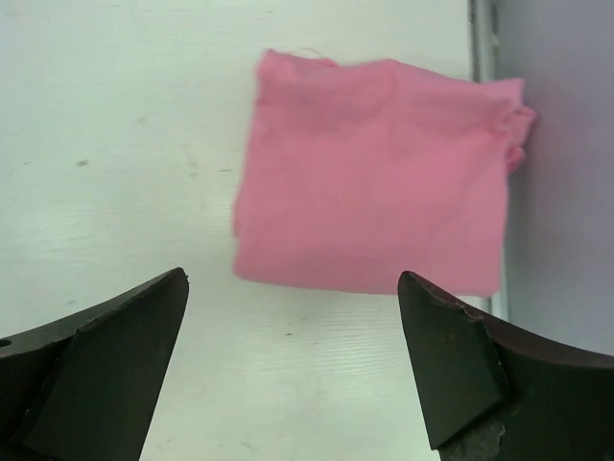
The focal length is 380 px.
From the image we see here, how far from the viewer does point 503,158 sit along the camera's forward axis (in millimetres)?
351

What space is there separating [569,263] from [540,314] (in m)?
0.07

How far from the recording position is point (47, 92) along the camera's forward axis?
0.37 meters

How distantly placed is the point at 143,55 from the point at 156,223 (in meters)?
0.16

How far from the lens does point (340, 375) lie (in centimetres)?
37.4

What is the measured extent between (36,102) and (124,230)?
0.500ft

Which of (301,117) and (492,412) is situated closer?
(492,412)

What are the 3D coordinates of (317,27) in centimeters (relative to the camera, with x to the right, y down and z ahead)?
(0.9, -20.0, 35.8)

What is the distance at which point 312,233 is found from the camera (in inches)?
14.48

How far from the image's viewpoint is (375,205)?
1.194ft

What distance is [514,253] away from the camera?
36.7 centimetres

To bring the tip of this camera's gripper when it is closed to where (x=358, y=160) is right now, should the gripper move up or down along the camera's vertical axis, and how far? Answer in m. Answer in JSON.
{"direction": "up", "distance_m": 0.089}

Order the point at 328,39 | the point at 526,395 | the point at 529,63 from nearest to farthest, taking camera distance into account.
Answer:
the point at 526,395
the point at 529,63
the point at 328,39

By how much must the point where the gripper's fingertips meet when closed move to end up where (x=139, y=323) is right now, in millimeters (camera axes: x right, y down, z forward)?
(-42, 8, -42)

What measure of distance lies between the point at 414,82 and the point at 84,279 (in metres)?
0.37

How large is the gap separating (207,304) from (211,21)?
27.6cm

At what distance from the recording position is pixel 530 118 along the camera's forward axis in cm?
32.2

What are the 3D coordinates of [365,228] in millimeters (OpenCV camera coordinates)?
(56, -8, 366)

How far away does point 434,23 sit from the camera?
0.35 m

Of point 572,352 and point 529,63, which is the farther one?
point 529,63

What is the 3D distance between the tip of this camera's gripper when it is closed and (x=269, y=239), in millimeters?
222

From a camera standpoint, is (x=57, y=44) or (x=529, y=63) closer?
(x=529, y=63)

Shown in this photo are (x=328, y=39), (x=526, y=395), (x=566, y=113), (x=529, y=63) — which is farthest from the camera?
(x=328, y=39)

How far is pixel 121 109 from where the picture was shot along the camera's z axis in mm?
366

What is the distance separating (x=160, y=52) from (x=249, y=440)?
39.5 centimetres

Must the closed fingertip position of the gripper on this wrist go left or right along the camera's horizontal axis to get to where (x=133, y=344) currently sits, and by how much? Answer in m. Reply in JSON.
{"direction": "left", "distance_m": 0.042}

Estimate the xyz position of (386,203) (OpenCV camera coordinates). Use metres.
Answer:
(0.076, -0.032, 0.363)
